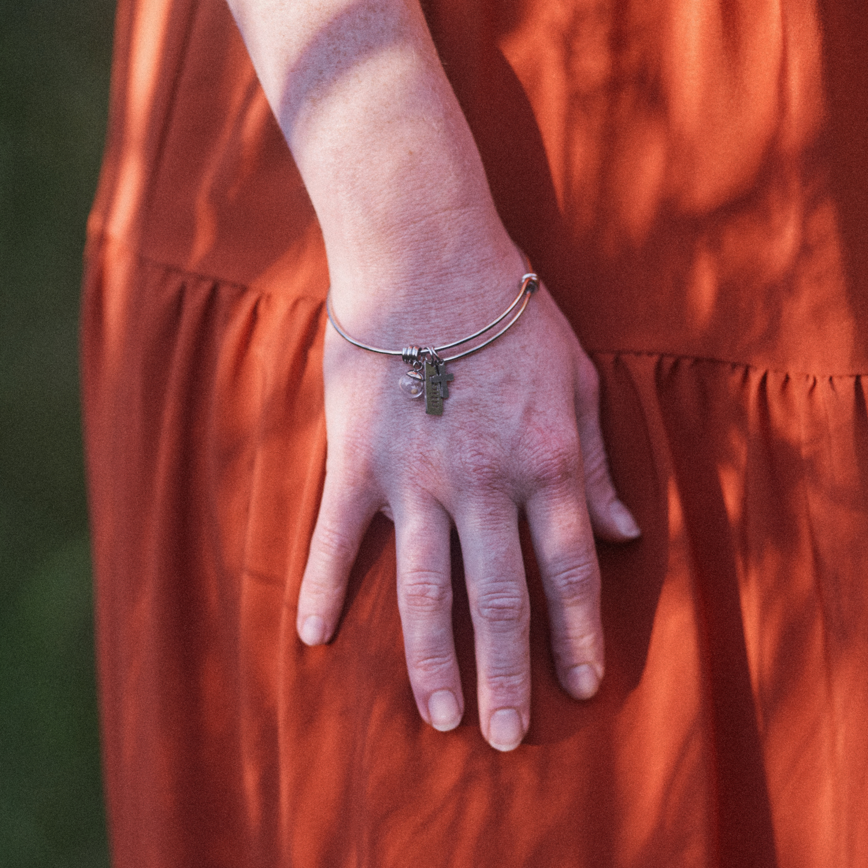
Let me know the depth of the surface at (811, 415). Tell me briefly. Close to 440 millimeters.
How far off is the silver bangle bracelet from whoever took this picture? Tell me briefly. Close to 411 millimeters.
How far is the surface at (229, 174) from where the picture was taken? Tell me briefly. About 469 millimeters.
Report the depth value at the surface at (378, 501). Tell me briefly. About 425 millimeters.
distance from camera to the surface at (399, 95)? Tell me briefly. About 401 millimeters.
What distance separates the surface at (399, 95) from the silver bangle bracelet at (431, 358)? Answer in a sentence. I get 88 millimeters.
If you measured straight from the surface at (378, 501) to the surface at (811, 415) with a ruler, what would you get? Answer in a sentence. The distance is about 162 millimeters.
